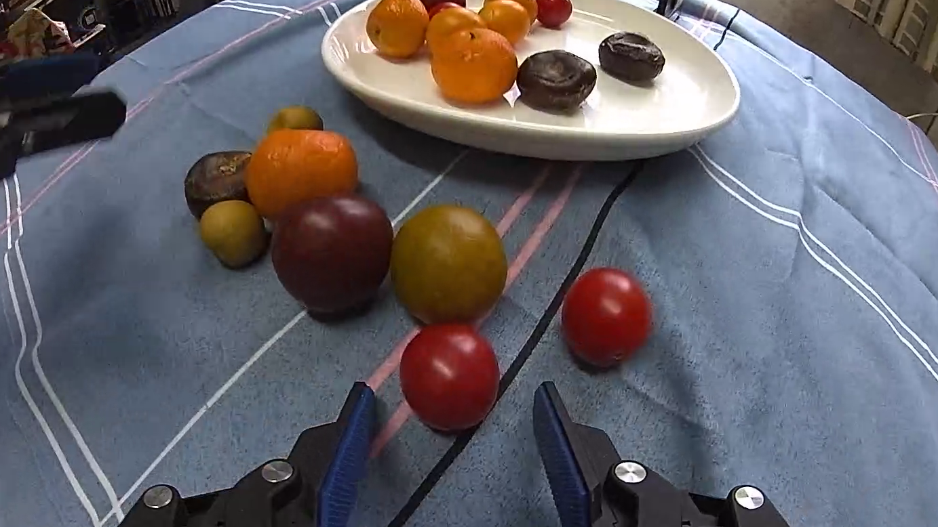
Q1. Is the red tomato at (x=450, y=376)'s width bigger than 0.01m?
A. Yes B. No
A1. A

